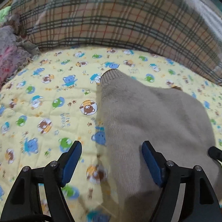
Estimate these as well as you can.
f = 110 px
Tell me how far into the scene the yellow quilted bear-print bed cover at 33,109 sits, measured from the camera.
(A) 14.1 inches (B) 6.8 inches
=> (B)
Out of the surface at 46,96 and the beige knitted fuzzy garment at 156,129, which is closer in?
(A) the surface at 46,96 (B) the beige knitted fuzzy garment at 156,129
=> (B)
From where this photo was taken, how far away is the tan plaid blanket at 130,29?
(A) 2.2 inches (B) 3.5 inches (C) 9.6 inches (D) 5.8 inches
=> (C)
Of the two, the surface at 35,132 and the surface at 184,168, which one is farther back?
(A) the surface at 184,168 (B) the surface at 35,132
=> (B)
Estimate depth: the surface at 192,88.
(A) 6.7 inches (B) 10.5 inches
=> (B)
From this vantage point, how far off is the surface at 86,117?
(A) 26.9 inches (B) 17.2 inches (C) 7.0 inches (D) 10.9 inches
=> (C)
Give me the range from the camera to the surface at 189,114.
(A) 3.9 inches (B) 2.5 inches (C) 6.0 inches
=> (C)
